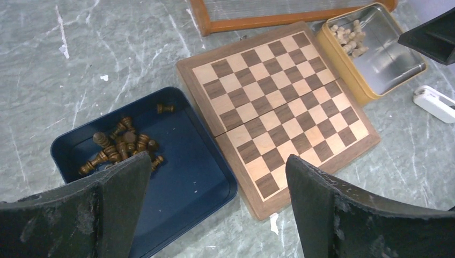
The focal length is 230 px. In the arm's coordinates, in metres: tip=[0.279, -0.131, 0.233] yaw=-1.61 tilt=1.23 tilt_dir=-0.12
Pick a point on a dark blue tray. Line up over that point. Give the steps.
Dark blue tray: at (193, 183)
Spot straight below the gripper: (189, 188)
Error right in the picture ≈ 0.006 m
Error up in the picture ≈ 0.009 m
Picture right, in the arm's axes = (cos(yaw), sin(yaw)) = (cos(-1.61), sin(-1.61)) = (-0.039, -0.999)
Picture up, in the arm's axes = (-sin(yaw), cos(yaw)) = (0.999, -0.039)
Move = error right × picture right + error up × picture up = 0.006 × (-0.039, -0.999) + 0.009 × (0.999, -0.039) = (0.009, -0.006) m
Goal = tip + move = (0.279, -0.131) + (0.009, -0.006) = (0.288, -0.137) m
Distance to move = √(0.009² + (-0.006)²) = 0.011 m
Lined up before moving (within 0.02 m)? 0.011 < 0.02, so yes
